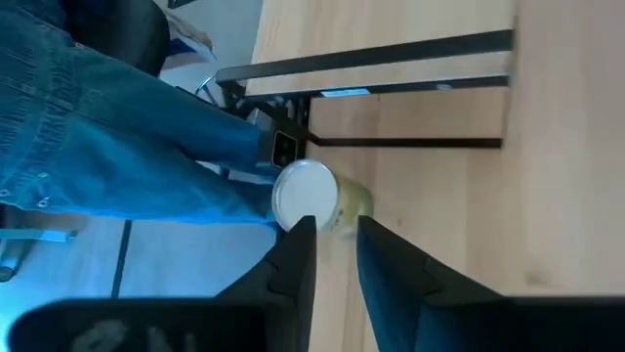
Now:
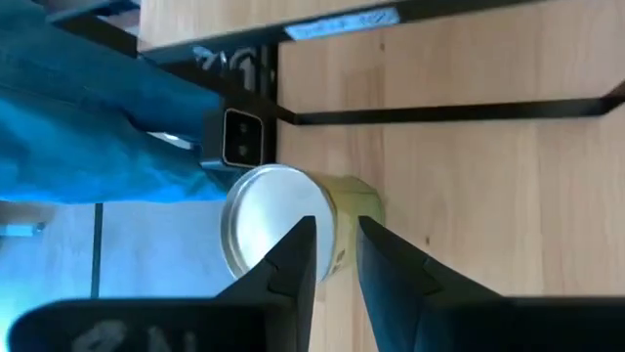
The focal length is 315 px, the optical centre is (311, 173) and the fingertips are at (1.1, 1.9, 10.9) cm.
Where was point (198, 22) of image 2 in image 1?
[279, 86]
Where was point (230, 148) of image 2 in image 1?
[276, 156]
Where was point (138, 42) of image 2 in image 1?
[245, 91]
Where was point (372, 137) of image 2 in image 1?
[369, 155]
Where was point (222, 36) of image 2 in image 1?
[290, 92]
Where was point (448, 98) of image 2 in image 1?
[418, 133]
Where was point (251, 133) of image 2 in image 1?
[289, 149]
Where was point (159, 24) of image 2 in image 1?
[258, 85]
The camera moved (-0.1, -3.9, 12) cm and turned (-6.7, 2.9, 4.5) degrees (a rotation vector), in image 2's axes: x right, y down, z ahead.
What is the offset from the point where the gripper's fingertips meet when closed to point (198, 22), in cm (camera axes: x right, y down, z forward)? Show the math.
Same point in image 1: (279, 86)
Lens distortion: small
Corrected for the turn = (279, 86) rotated by (6.7, -2.9, -4.5) degrees = (253, 48)
Shift in x = 253 - 198 = 55 px
Pixels from centre = 253 - 311 = -58 px
Depth = (focal length × move right - pixels from centre × move ahead) / shift = (315 × (-0.1) - (-58) × 12) / 55 = (-31.5 - (-696)) / 55 = 664.5 / 55 = 12.1 cm
Right of the camera = (x - centre x) × depth / focal length = (198 - 311) × 12.1 / 315 = -4.3 cm
Down from the camera = (y - centre y) × depth / focal length = (22 - 173) × 12.1 / 315 = -5.8 cm
From the fingertips = (right, down, depth) - fingertips = (-4.3, -5.8, 12.1) - (1.1, 1.9, 10.9) = (-5.4, -7.7, 1.2) cm
Between the fingers? no
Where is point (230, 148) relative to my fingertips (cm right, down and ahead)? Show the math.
Same point in image 1: (276, 156)
Lens distortion: small
Corrected for the turn = (276, 156) rotated by (6.7, -2.9, -4.5) degrees = (256, 122)
Shift in x = 256 - 230 = 26 px
Pixels from centre = 256 - 311 = -55 px
Depth = (focal length × move right - pixels from centre × move ahead) / shift = (315 × (-0.1) - (-55) × 12) / 26 = (-31.5 - (-660)) / 26 = 628.5 / 26 = 24.2 cm
Right of the camera = (x - centre x) × depth / focal length = (230 - 311) × 24.2 / 315 = -6.2 cm
Down from the camera = (y - centre y) × depth / focal length = (148 - 173) × 24.2 / 315 = -1.9 cm
From the fingertips = (right, down, depth) - fingertips = (-6.2, -1.9, 24.2) - (1.1, 1.9, 10.9) = (-7.3, -3.8, 13.3) cm
Between the fingers? no
